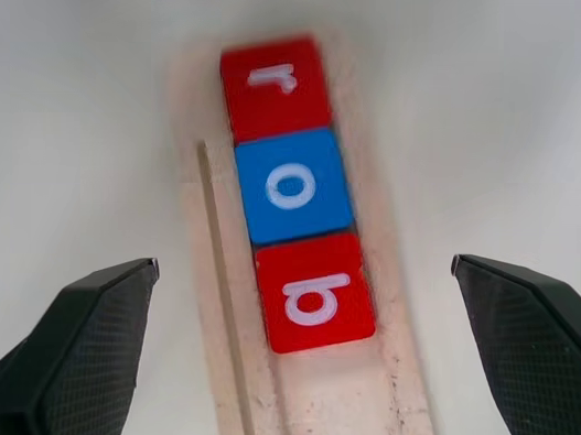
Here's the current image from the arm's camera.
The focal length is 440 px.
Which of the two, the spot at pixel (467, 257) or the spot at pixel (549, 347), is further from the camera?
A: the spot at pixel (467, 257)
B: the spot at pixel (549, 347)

A

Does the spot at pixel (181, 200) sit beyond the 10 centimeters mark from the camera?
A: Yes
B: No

A

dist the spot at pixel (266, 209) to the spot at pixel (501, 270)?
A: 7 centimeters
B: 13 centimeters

A

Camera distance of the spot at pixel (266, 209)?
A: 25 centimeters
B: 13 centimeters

B

